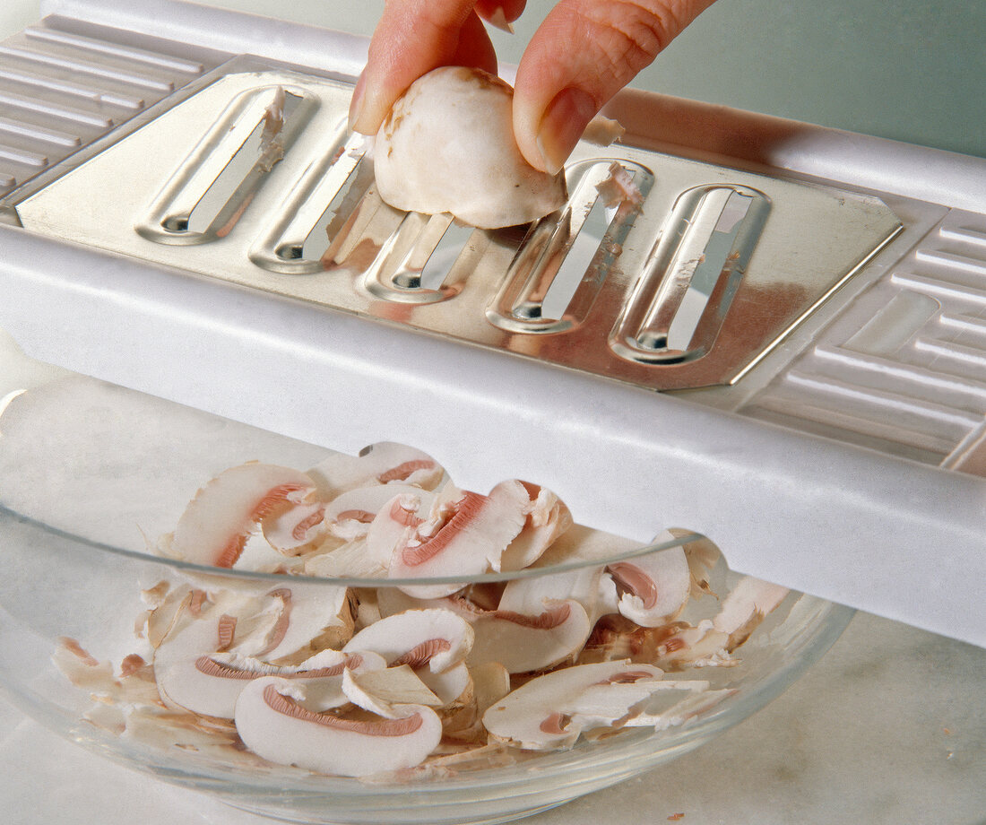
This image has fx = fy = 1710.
distance camera the mushroom slice with pink gills seen at 578,703
A) 112.9 cm B) 75.3 cm C) 33.5 cm D) 50.2 cm
Answer: C
I need to know if the stainless steel blade plate is closer than 80 cm to the camera.
A) Yes B) No
Answer: A
Estimate the distance from the camera to the mushroom cap seen at 332,733.
A) 21.4 cm B) 32.9 cm
Answer: B
